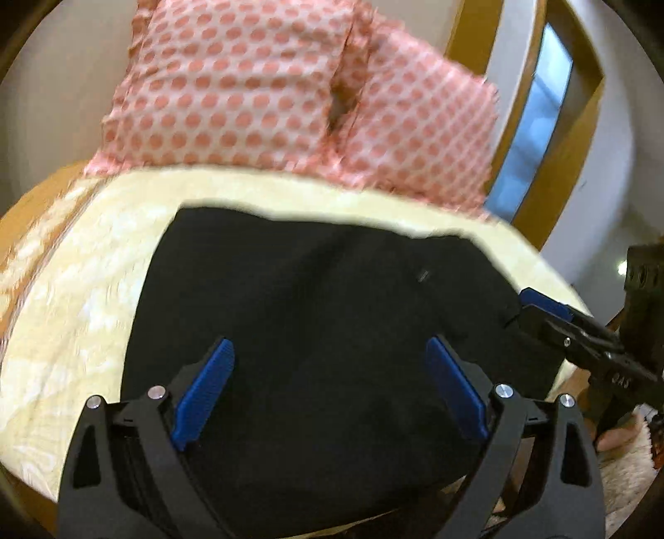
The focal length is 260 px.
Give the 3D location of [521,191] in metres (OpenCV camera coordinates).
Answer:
(1.275, -0.539, 1.291)

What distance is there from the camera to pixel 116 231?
0.195m

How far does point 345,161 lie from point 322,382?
17.60 inches

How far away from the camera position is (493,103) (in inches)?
17.65

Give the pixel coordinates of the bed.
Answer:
(58, 332)

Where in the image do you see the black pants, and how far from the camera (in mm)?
[316,315], 165 mm

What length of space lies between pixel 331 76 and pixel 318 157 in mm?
171

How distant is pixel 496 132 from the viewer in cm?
63.7

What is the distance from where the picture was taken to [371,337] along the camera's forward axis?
16.2 centimetres

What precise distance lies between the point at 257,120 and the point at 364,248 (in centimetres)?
30.7

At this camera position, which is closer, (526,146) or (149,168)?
(149,168)

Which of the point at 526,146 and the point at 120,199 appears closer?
the point at 120,199

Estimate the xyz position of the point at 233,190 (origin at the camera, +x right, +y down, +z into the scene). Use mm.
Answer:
(-135, -112, 322)

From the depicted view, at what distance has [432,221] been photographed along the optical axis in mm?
427

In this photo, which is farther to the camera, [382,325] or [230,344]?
[382,325]

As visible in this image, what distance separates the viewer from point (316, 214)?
32.4 centimetres

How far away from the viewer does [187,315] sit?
0.450 ft

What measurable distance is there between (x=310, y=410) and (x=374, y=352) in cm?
5.7

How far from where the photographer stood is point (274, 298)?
163 mm
